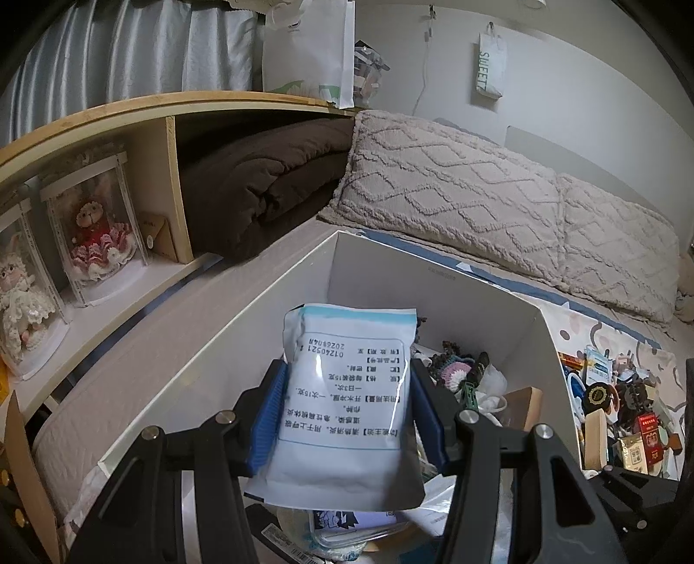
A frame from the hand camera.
What's the camera depth reading for point (184, 114)?
270 millimetres
I'm trying to figure out if point (301, 334) or point (354, 157) is closer to the camera. Which?
point (301, 334)
How much greater is the camera distance to point (326, 111) than to point (142, 172)?
290 millimetres
i need the depth for point (313, 154)
502 millimetres
distance from camera to point (464, 388)?
229 millimetres
